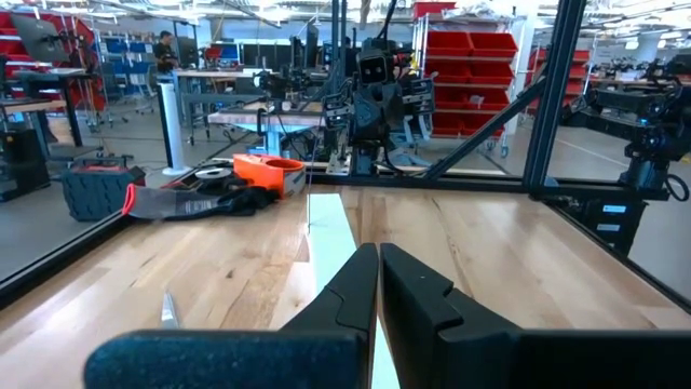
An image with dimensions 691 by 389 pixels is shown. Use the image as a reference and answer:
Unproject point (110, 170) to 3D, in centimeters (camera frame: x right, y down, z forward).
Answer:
(-189.0, -21.9, 276.4)

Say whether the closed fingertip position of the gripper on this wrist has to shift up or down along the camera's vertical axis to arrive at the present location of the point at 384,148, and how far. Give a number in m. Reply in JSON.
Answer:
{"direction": "up", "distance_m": 0.121}

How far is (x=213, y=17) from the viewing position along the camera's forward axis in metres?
4.150

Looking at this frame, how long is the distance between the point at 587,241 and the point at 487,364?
592 millimetres

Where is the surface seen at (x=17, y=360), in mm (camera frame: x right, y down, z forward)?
(-287, 141, 302)

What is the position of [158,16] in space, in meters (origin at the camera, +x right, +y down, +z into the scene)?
(-2.289, -2.183, 4.181)

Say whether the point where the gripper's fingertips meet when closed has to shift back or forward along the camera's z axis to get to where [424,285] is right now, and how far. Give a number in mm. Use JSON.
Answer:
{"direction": "back", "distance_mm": 36}

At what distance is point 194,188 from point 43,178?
3.928m

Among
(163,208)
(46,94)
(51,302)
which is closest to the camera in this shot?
(51,302)

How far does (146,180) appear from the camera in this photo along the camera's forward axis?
3219 millimetres

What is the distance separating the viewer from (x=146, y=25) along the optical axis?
430.2 centimetres

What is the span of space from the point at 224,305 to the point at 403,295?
34.4cm

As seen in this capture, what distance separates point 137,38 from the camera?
4346mm

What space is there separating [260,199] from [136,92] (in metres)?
5.088

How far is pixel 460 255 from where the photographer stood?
478mm

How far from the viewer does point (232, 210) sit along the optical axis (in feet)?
1.946

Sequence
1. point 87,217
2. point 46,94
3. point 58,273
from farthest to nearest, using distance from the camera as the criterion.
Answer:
point 46,94 > point 87,217 > point 58,273

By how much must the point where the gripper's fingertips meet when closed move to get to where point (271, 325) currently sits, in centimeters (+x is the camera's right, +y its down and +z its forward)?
(-8.6, 10.8, 23.6)

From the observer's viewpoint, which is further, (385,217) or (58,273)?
(385,217)

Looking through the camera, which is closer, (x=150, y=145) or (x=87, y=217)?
(x=87, y=217)

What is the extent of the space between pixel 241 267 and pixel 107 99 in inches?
203.09

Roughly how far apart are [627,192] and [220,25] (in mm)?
4281

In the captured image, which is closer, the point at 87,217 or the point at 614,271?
the point at 614,271

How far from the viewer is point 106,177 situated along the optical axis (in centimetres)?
268.4

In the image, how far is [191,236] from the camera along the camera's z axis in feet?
1.726

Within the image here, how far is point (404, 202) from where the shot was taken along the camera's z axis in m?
0.665

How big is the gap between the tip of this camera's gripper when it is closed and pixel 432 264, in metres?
0.370
